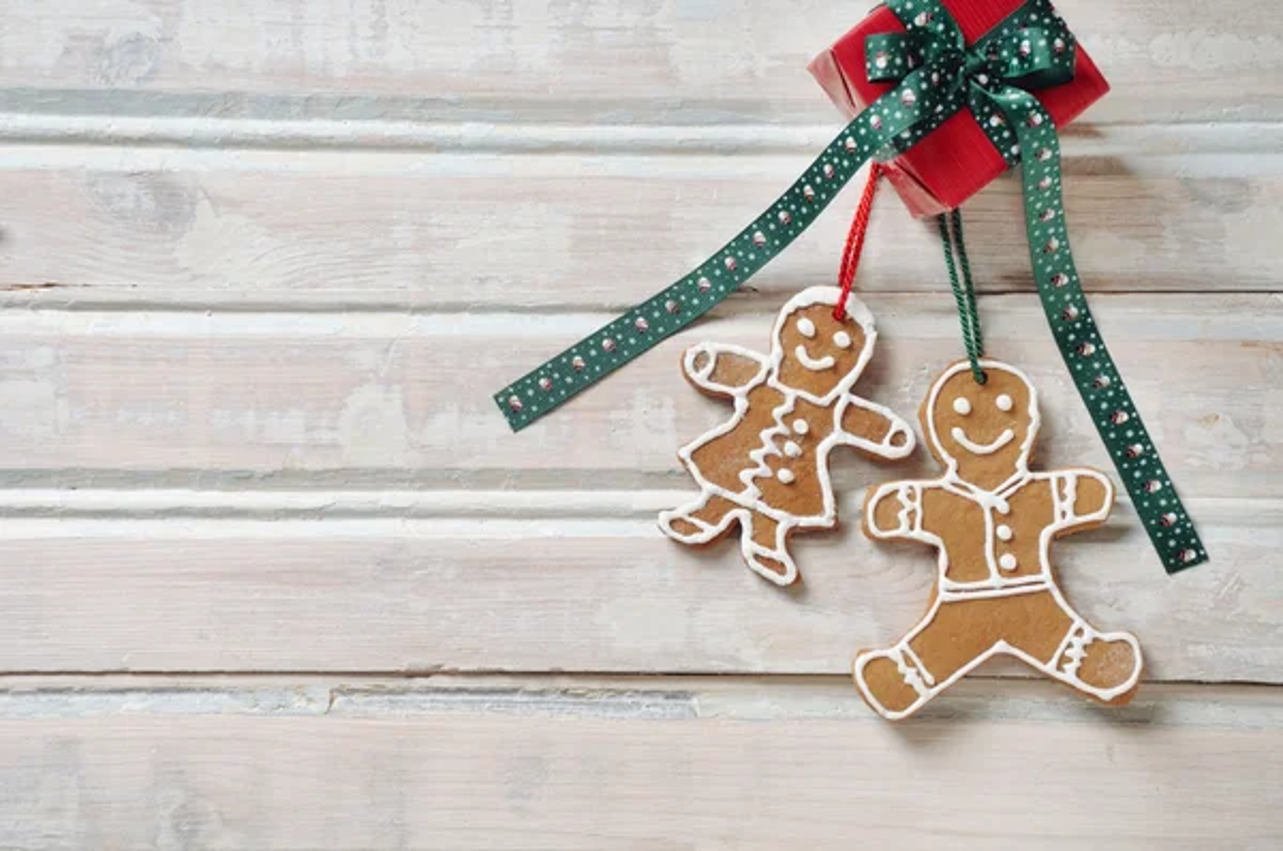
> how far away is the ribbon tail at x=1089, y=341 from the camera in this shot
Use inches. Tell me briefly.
In camera coordinates, the ribbon tail at x=1089, y=341 has a depth of 21.5 inches.
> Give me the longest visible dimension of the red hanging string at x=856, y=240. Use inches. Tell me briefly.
The overall length of the red hanging string at x=856, y=240 works out to 1.9 inches.
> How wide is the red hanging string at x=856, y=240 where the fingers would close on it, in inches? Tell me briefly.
For the red hanging string at x=856, y=240, the width is 0.2 inches.
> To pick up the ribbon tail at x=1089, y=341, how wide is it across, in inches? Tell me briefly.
The real width of the ribbon tail at x=1089, y=341 is roughly 0.5 inches.
